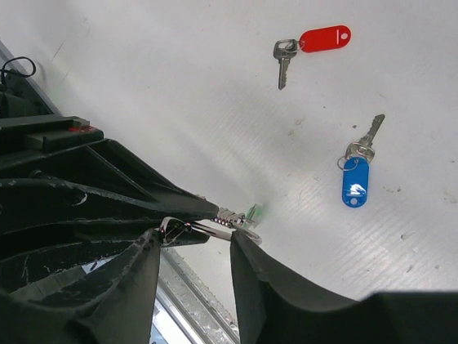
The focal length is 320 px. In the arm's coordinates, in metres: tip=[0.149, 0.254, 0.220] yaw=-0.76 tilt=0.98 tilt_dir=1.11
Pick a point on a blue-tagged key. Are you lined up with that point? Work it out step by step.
Blue-tagged key: at (358, 155)
Where the gripper would land if lowered vertically: (274, 221)
Gap right in the picture ≈ 0.082 m
Gap up in the picture ≈ 0.065 m
Picture right, in the arm's axes = (cos(yaw), sin(yaw)) = (cos(-0.76), sin(-0.76)) = (0.725, -0.689)
Picture up, in the arm's axes = (-sin(yaw), cos(yaw)) = (0.689, 0.725)
Move = gap right · picture right + gap up · picture up = 0.082 · (0.725, -0.689) + 0.065 · (0.689, 0.725) = (0.104, -0.009) m
Target = tip + move = (0.149, 0.254) + (0.104, -0.009) = (0.253, 0.245) m
Distance to move = √(0.104² + (-0.009)²) = 0.104 m
Lined up (within 0.02 m)? 0.104 ≥ 0.02, so no
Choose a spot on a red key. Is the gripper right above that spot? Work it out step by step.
Red key: at (326, 38)
Where the gripper would land if lowered vertically: (274, 221)
Gap right in the picture ≈ 0.054 m
Gap up in the picture ≈ 0.185 m
Picture right, in the arm's axes = (cos(yaw), sin(yaw)) = (cos(-0.76), sin(-0.76)) = (0.725, -0.689)
Picture up, in the arm's axes = (-sin(yaw), cos(yaw)) = (0.689, 0.725)
Move = gap right · picture right + gap up · picture up = 0.054 · (0.725, -0.689) + 0.185 · (0.689, 0.725) = (0.167, 0.097) m
Target = tip + move = (0.149, 0.254) + (0.167, 0.097) = (0.316, 0.351) m
Distance to move = √(0.167² + 0.097²) = 0.193 m
Lined up (within 0.02 m)? 0.193 ≥ 0.02, so no
